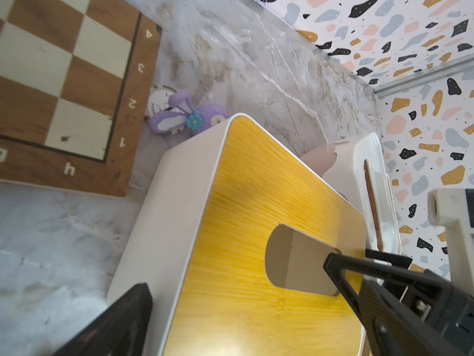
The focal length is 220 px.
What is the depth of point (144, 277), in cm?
11.0
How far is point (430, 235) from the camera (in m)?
0.667
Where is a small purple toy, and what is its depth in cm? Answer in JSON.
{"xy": [169, 121], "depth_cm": 16.9}
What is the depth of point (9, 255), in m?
0.118
